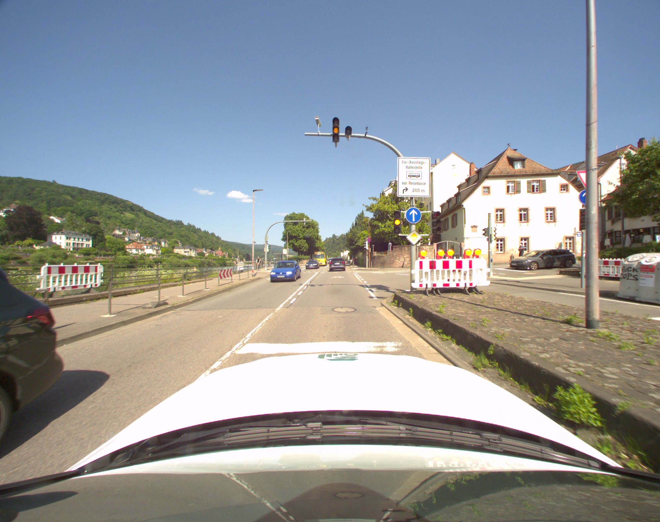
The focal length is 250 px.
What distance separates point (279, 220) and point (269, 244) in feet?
10.7

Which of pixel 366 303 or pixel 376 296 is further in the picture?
pixel 376 296

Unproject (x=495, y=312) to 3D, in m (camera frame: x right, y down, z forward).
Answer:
(3.19, 1.02, 4.89)

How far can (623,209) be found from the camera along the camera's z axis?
51.2 feet

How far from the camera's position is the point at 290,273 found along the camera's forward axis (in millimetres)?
16460

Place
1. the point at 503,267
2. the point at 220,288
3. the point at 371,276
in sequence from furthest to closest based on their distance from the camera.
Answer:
the point at 503,267 > the point at 371,276 > the point at 220,288

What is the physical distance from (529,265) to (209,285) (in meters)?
21.7

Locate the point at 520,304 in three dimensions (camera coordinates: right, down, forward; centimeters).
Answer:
(414, 100, 551)

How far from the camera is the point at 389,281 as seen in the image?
15.2 m

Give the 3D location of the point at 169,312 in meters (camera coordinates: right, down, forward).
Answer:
(-4.90, 1.56, 7.32)

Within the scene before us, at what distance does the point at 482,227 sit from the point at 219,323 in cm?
2841

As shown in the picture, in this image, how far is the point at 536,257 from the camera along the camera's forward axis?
18.3 m

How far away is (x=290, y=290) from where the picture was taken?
11.9 m

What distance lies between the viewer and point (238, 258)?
24895 millimetres

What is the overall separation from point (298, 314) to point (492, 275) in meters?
14.4

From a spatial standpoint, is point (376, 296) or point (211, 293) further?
point (211, 293)

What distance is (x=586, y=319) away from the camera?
416 cm

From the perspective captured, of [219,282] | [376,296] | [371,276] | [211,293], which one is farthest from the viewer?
[371,276]

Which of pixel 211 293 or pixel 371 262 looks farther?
pixel 371 262

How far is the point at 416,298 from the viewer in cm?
652

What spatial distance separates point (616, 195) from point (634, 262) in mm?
11744

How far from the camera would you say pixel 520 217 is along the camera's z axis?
29547 millimetres

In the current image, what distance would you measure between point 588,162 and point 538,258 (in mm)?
18466
